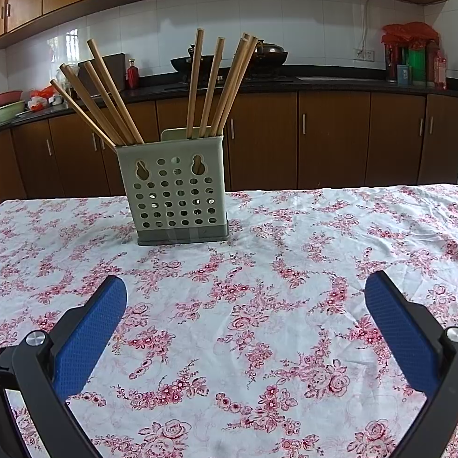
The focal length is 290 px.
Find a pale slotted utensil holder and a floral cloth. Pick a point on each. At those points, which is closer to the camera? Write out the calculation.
Pale slotted utensil holder: at (175, 204), depth ≈ 36.6 cm
Floral cloth: at (248, 371), depth ≈ 20.7 cm
Comparison: 20.7 < 36.6
Closer: floral cloth
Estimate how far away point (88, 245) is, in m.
0.38
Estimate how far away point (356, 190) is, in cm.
52.8
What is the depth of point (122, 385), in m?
0.19
